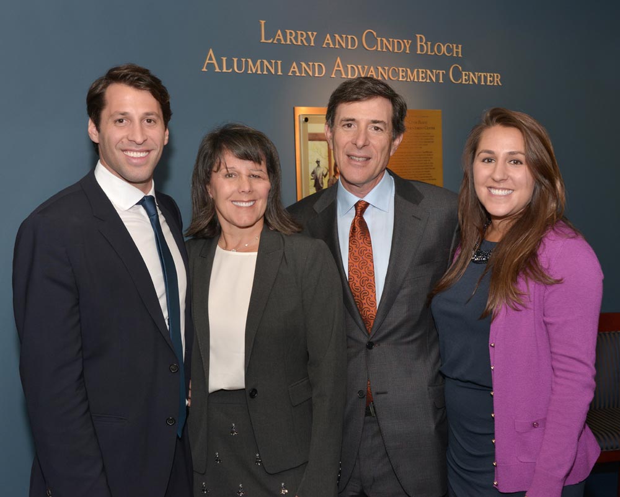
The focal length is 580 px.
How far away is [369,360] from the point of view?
2199 millimetres

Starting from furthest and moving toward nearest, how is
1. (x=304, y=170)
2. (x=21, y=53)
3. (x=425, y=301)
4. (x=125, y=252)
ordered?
(x=304, y=170)
(x=21, y=53)
(x=425, y=301)
(x=125, y=252)

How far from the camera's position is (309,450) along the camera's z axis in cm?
204

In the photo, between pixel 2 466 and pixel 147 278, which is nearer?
pixel 147 278

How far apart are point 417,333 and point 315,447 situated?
0.59 m

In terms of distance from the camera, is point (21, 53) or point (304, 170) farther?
point (304, 170)

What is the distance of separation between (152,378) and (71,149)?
1.46 metres

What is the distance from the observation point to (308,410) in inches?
82.1

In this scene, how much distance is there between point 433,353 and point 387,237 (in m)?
0.50

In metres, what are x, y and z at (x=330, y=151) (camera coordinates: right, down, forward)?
(0.12, -0.57, 3.39)

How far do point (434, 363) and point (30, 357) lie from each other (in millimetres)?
1434

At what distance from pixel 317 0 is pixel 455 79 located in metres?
1.05

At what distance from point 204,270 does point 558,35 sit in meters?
3.19

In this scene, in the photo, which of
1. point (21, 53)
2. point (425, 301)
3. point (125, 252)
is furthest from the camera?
point (21, 53)

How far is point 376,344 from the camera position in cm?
221

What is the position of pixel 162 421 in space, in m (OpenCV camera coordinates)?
(-0.49, 0.58, 1.93)

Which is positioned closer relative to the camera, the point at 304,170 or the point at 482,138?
the point at 482,138

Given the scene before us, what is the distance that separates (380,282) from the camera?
7.48 ft

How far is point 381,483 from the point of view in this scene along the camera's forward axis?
2219 millimetres

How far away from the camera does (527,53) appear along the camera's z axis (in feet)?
12.9

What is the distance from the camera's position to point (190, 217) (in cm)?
313

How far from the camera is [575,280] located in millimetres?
1801

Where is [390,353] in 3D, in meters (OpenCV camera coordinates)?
(0.31, 0.40, 2.20)
